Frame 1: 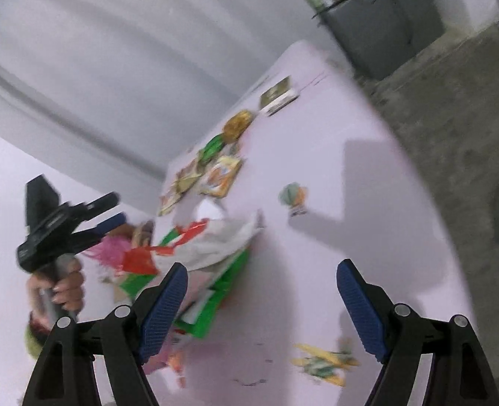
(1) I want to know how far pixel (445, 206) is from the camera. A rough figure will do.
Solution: Depth: 18 inches.
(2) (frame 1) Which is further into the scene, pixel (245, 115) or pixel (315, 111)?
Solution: Pixel (245, 115) is further.
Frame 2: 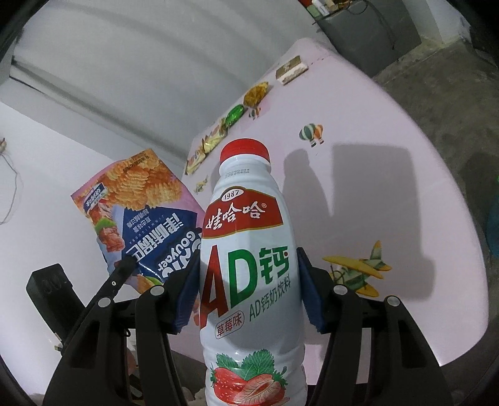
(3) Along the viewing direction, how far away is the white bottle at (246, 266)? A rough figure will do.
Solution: About 4 inches.
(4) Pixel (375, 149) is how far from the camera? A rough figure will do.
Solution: Maybe 6 inches.
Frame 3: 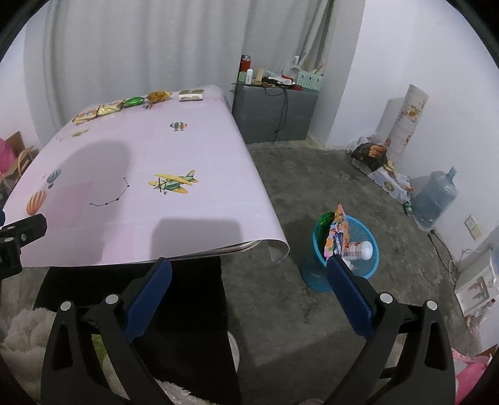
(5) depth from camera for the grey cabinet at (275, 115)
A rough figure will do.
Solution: It's roughly 44 inches from the lens.
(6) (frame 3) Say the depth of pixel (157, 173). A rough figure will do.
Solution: 10 inches from the camera.
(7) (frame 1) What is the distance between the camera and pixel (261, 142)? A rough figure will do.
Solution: The depth is 15 inches.
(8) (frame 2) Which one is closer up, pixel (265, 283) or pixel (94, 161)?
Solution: Pixel (265, 283), it seems.
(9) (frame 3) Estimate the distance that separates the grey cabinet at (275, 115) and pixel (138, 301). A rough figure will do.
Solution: Somewhere around 49 inches.
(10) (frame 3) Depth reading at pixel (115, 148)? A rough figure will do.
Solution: The camera is 11 inches from pixel (115, 148).
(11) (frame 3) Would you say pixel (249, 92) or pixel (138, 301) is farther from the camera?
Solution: Pixel (249, 92) is farther.
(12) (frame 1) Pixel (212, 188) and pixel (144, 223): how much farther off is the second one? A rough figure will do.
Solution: Just about 31 inches.
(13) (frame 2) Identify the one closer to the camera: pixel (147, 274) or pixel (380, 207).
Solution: It's pixel (380, 207).
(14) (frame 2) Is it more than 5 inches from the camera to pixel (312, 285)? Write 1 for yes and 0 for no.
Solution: 0
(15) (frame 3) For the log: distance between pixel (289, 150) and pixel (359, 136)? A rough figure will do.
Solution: Approximately 27 inches.
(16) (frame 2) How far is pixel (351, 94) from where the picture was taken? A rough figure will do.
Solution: 8 inches.
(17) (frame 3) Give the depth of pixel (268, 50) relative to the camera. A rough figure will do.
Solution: Pixel (268, 50) sits about 39 inches away.
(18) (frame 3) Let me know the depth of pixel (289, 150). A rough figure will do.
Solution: The camera is 49 inches from pixel (289, 150).
